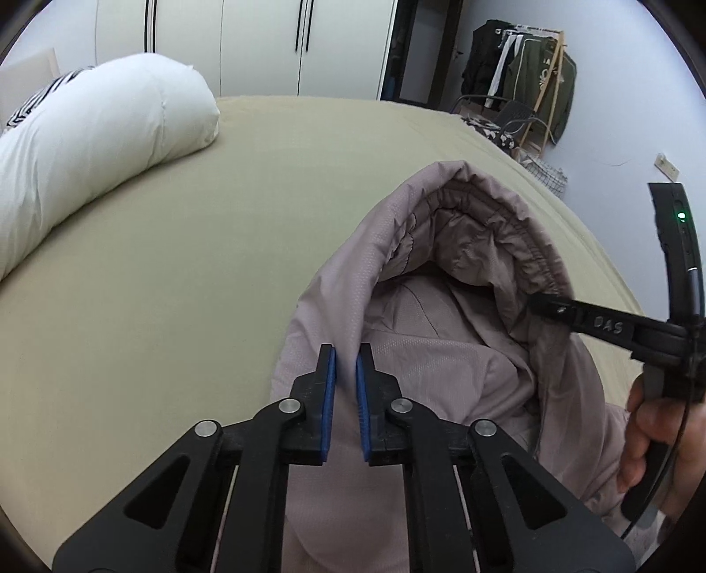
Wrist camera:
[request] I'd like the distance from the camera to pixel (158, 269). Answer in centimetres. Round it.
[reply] 25 centimetres
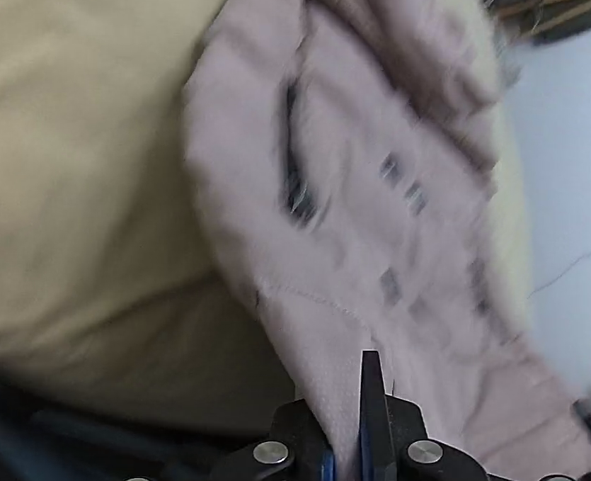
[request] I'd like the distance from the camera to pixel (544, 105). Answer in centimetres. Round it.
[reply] 208 centimetres
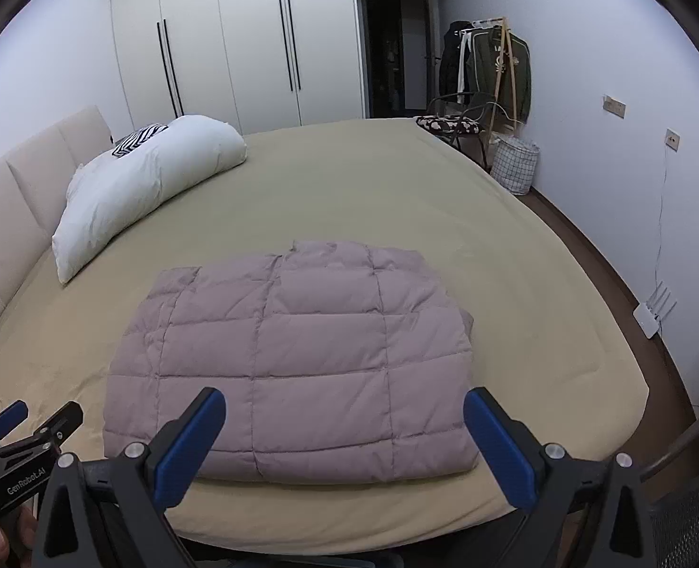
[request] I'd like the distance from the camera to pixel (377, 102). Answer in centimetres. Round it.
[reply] 377 centimetres
